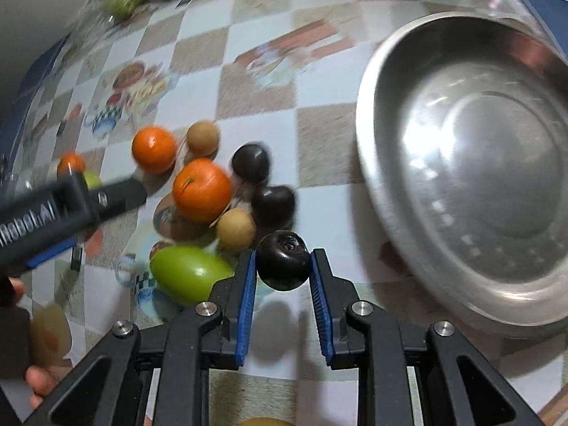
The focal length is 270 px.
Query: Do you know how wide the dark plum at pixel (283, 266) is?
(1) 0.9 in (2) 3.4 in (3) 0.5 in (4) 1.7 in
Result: (1) 0.9 in
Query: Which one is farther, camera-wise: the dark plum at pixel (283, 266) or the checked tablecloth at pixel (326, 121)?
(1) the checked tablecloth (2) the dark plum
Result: (1) the checked tablecloth
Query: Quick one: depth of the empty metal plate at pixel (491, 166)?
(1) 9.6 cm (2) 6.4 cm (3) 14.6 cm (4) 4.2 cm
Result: (3) 14.6 cm
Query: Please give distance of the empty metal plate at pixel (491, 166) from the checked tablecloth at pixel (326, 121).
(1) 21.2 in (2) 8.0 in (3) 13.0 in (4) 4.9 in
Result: (4) 4.9 in
